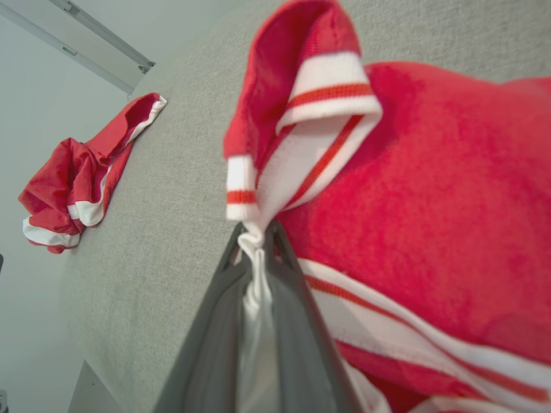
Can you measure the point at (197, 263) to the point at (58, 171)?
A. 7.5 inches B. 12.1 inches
B. 12.1 inches
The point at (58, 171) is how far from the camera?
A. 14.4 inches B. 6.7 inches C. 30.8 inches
A. 14.4 inches
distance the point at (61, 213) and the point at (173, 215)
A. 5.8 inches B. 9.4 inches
B. 9.4 inches
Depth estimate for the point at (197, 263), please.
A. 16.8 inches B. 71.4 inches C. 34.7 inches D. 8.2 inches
D. 8.2 inches
